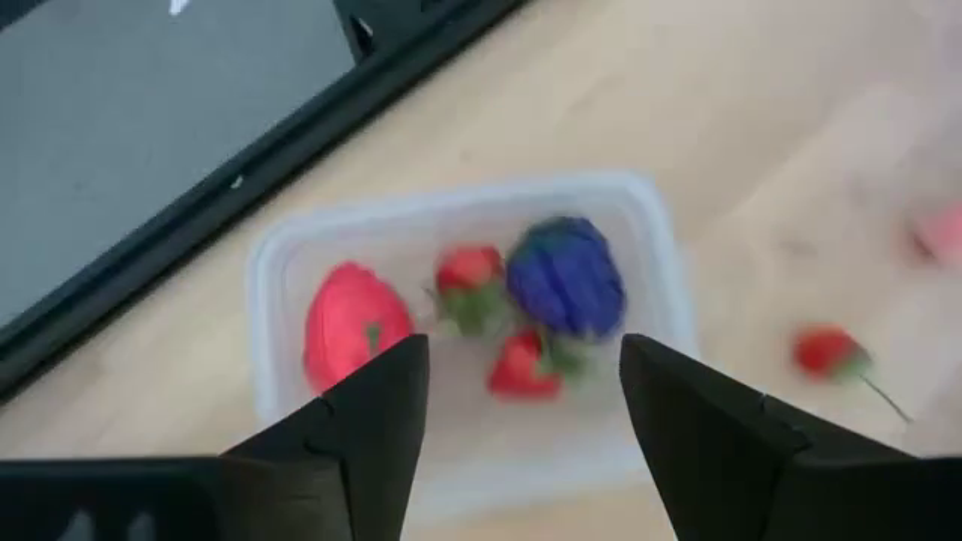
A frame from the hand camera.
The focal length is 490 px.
(1) Still short of the red toy strawberry near (469, 277) after the jaws advance 0.04 meters straight ahead?
Solution: yes
(2) How far sideways must you move the gripper to be aligned with the red toy strawberry near (469, 277)? Use a full sentence.
Solution: The side-to-side move that centers the gripper on the red toy strawberry near (469, 277) is 0.017 meters left.
(3) How far is the red fruit near (519, 380) beyond where the jaws currently end, along the gripper axis? Use a full sentence.
Solution: In the pointing direction, the distance still to close between the jaws and the red fruit near (519, 380) is 0.085 meters.
(4) For this frame, decide whether the end effector is aligned with the red fruit near (519, 380) to within 0.03 meters.
Solution: no
